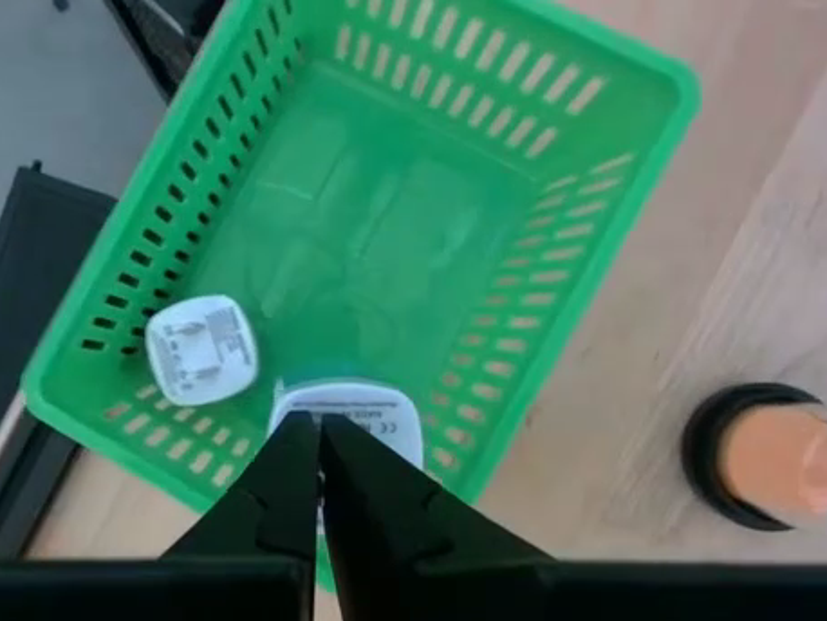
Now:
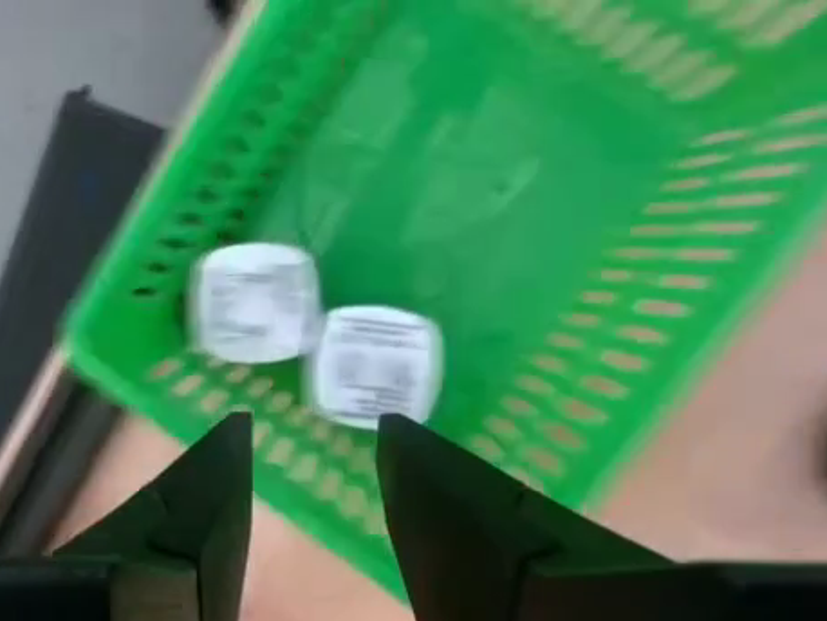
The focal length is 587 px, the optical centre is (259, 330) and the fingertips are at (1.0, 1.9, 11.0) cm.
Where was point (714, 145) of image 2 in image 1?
[554, 191]
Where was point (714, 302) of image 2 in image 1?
[554, 312]
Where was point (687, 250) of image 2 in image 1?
[541, 277]
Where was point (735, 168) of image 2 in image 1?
[568, 210]
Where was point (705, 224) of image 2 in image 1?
[550, 253]
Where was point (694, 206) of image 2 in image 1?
[543, 240]
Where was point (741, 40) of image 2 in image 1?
[557, 110]
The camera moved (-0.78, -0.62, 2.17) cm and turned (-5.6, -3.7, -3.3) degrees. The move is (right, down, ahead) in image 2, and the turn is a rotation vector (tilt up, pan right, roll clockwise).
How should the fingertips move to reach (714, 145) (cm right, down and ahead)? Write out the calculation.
In image 1: (554, 191)
Lens distortion: small
Without the rotation = (554, 191) rotated by (5.6, 3.7, 3.3) degrees = (622, 142)
Shift in x = 622 - 714 = -92 px
Pixels from centre = 622 - 259 = 363 px
Depth = (focal length × move right - pixels from centre × move ahead) / shift = (587 × (-0.78) - 363 × 2.17) / (-92) = (-457.86 - 787.71) / (-92) = -1245.57 / (-92) = 13.5 cm
Right of the camera ≈ 10.6 cm
Down from the camera ≈ -4.4 cm
From the fingertips = (right, down, depth) - fingertips = (10.6, -4.4, 13.5) - (1.0, 1.9, 11.0) = (9.6, -6.3, 2.5) cm
Between the fingers? no
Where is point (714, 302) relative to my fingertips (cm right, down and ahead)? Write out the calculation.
In image 1: (554, 312)
Lens distortion: small
Without the rotation = (554, 312) rotated by (5.6, 3.7, 3.3) degrees = (608, 271)
Shift in x = 608 - 714 = -106 px
Pixels from centre = 608 - 259 = 349 px
Depth = (focal length × move right - pixels from centre × move ahead) / shift = (587 × (-0.78) - 349 × 2.17) / (-106) = (-457.86 - 757.33) / (-106) = -1215.19 / (-106) = 11.5 cm
Right of the camera = (x - centre x) × depth / focal length = (714 - 259) × 11.5 / 587 = 8.9 cm
Down from the camera = (y - centre y) × depth / focal length = (302 - 330) × 11.5 / 587 = -0.5 cm
From the fingertips = (right, down, depth) - fingertips = (8.9, -0.5, 11.5) - (1.0, 1.9, 11.0) = (7.9, -2.4, 0.5) cm
Between the fingers? no
